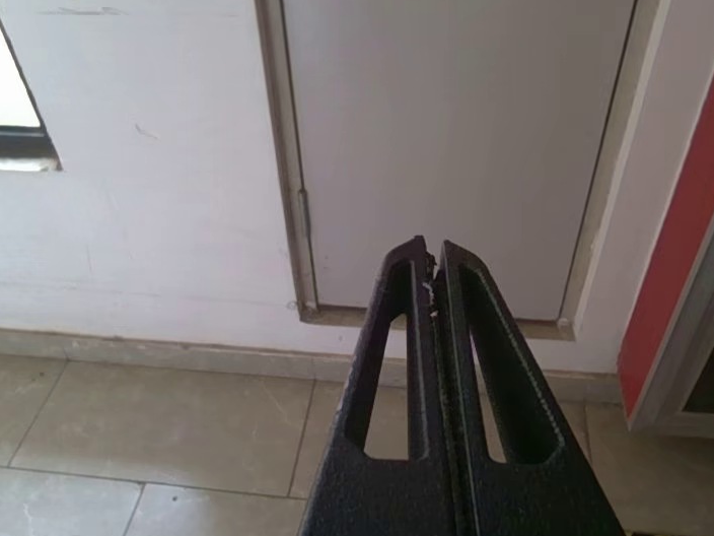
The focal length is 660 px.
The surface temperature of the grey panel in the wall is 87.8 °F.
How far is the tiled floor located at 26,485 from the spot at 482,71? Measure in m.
Approximately 1.19 metres.
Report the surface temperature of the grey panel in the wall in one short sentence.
The grey panel's surface temperature is 87.8 °F.
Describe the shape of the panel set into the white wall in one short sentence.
The panel is rectangular.
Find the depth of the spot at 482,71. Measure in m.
The camera is 1.01 metres from the spot at 482,71.
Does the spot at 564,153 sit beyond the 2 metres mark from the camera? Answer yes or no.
No
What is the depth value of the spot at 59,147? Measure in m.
Depth: 1.17 metres.
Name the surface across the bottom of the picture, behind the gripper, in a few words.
A tiled floor.
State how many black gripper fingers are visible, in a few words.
Two fingers.
